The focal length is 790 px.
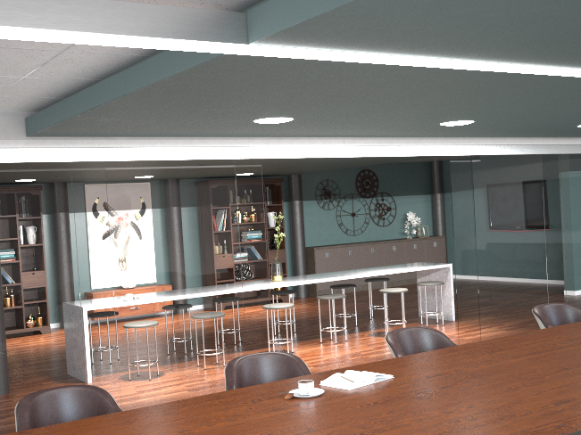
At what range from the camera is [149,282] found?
5673 millimetres

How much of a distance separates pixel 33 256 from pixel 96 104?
167cm

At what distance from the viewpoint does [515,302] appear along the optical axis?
774 cm

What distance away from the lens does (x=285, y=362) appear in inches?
153

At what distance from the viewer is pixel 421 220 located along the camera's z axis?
14.9m

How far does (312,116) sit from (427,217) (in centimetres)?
1040

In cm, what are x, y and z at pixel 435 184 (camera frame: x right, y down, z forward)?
(273, -62, 1485)

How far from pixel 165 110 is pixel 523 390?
92.0 inches

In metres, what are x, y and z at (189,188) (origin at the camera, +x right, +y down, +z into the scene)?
(-0.75, -0.21, 5.87)

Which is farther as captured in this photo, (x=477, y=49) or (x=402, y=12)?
(x=477, y=49)

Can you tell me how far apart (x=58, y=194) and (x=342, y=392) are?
2.90 metres

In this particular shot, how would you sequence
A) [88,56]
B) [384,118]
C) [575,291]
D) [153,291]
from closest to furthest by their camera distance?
[88,56] → [384,118] → [153,291] → [575,291]

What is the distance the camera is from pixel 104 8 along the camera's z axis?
2427mm

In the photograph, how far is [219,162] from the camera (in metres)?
6.01

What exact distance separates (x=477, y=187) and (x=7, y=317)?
4401 millimetres

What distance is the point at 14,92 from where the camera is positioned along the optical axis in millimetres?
4337

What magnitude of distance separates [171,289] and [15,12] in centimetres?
366

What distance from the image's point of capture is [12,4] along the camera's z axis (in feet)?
7.48

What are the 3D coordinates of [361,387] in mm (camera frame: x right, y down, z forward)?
(294, 710, 3286)

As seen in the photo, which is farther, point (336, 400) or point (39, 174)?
point (39, 174)

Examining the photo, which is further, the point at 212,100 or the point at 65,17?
the point at 212,100

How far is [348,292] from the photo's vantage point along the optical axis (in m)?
13.4

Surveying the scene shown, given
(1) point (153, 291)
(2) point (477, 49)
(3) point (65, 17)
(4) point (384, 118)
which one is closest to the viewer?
(3) point (65, 17)
